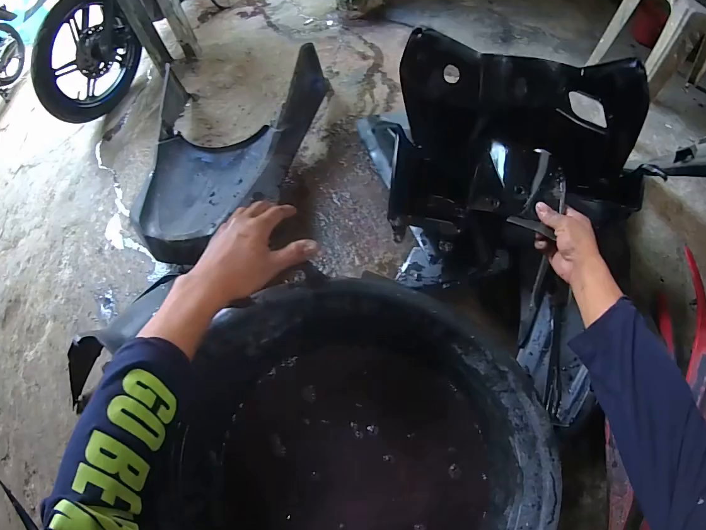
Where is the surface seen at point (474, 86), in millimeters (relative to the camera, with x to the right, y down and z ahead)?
(174, -265, 509)

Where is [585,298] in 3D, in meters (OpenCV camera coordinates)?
(0.261, 0.038, 0.381)

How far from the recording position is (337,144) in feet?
2.809

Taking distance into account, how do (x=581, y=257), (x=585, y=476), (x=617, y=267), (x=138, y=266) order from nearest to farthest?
(x=581, y=257)
(x=585, y=476)
(x=617, y=267)
(x=138, y=266)

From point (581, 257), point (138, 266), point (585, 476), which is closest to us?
point (581, 257)

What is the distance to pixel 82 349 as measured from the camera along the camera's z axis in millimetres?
531

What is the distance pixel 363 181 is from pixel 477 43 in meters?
0.603

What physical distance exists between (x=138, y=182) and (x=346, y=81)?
614 mm

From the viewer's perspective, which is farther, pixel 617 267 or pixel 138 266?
pixel 138 266

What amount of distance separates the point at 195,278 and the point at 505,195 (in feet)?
1.359

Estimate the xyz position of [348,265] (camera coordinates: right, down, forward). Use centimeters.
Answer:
(-0.9, 0.1, 71.8)

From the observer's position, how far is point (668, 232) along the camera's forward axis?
640 mm

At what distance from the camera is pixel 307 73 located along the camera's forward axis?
2.626 ft

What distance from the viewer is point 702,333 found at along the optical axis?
1.583 feet

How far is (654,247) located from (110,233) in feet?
4.242

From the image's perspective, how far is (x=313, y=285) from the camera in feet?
1.470

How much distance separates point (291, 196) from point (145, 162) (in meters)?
0.481

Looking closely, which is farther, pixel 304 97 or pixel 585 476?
pixel 304 97

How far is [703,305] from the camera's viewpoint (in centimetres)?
50.5

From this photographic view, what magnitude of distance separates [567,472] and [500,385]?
0.943 ft

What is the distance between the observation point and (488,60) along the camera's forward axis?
0.467m

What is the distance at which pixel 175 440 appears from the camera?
1.354 feet
